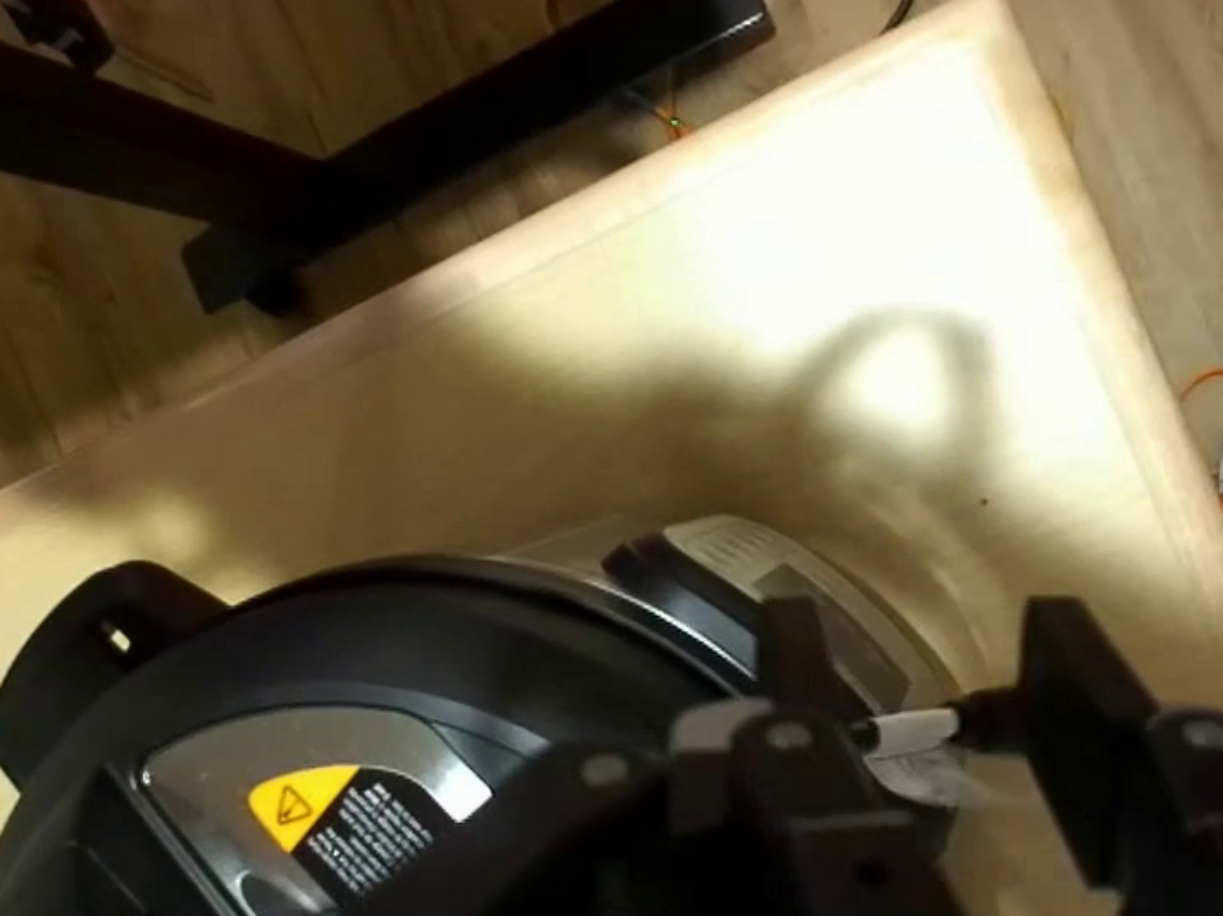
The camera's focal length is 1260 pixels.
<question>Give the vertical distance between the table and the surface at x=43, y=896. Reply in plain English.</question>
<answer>Its height is 10.6 inches.</answer>
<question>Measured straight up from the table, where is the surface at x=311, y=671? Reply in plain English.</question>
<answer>It's 10.4 inches up.</answer>
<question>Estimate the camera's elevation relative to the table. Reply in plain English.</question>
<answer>The camera is at 21.0 inches.</answer>
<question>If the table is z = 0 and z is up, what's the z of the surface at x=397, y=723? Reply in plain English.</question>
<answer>Its height is 10.5 inches.</answer>
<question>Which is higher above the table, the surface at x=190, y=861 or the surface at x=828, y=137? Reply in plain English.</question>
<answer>It's the surface at x=190, y=861.</answer>
